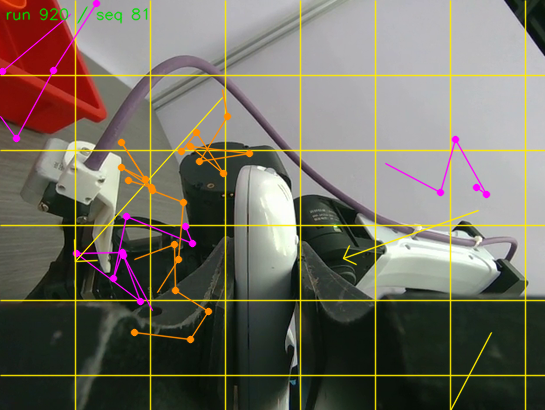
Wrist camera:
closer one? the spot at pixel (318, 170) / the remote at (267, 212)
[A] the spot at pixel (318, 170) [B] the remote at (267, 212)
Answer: [B]
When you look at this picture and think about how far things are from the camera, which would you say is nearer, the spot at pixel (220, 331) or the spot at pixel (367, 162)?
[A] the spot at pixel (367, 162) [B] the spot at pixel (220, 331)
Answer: [B]
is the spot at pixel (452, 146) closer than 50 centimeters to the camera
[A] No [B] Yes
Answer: [A]
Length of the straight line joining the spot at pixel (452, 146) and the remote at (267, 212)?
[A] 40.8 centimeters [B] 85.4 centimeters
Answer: [B]
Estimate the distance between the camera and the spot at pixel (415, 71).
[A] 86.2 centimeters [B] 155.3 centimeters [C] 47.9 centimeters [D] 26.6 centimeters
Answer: [A]
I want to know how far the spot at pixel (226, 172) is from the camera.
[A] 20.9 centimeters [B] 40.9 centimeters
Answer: [A]
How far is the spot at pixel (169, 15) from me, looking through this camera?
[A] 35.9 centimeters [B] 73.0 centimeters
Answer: [B]
